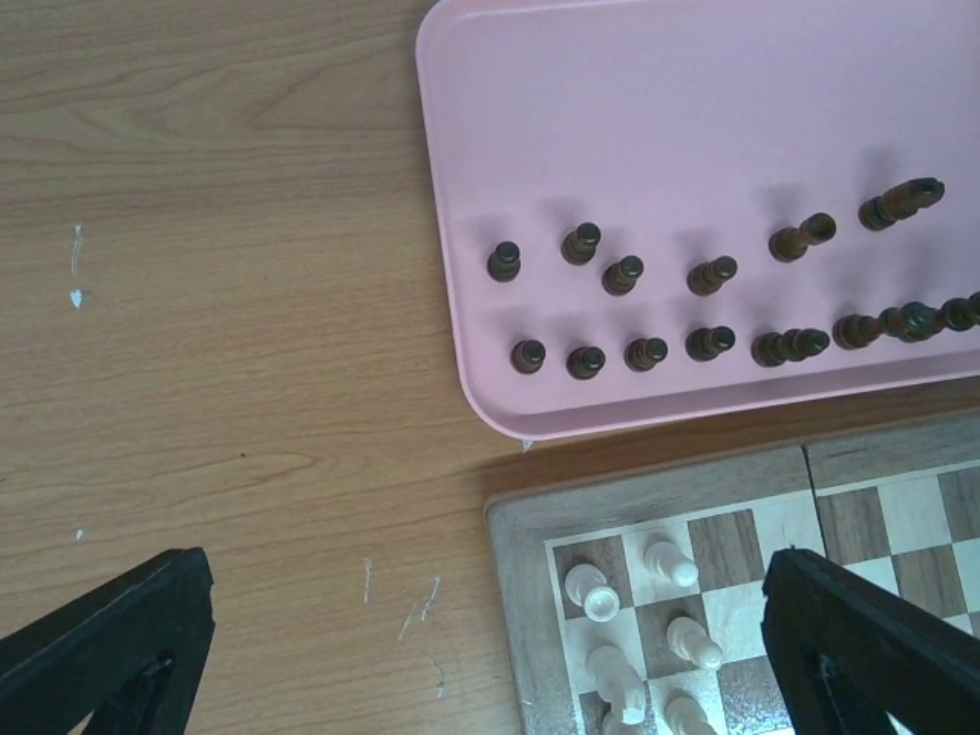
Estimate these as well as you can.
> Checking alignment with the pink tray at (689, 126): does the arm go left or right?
right
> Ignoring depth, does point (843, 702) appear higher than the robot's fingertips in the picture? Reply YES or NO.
NO
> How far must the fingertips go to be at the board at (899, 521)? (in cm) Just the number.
25.0
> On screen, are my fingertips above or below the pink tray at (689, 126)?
below
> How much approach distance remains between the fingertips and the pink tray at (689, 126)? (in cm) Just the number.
25.1
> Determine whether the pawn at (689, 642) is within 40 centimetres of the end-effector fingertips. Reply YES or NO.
YES
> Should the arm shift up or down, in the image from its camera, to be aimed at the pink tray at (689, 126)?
up
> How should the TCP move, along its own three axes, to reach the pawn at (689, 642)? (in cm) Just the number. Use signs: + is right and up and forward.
(8.1, -12.7, 9.8)
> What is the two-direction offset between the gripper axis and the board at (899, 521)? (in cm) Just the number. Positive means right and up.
(18.2, -9.9)
